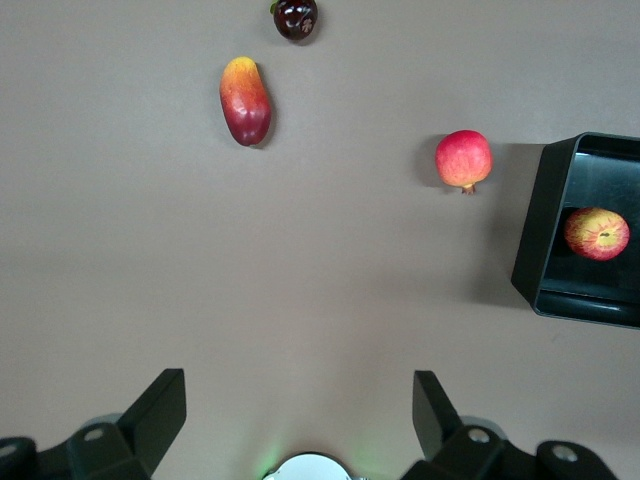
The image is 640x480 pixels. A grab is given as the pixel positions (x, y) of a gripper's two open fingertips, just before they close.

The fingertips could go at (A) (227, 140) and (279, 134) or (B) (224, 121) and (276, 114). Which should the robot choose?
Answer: B

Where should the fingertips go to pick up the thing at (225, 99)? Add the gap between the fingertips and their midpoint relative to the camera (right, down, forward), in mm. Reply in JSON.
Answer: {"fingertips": [[219, 113], [275, 94]], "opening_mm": 87, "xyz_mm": [-111, -204, 561]}

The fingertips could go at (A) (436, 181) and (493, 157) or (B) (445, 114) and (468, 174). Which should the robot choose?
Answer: A

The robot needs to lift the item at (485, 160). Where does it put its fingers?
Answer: [[459, 191], [462, 125]]

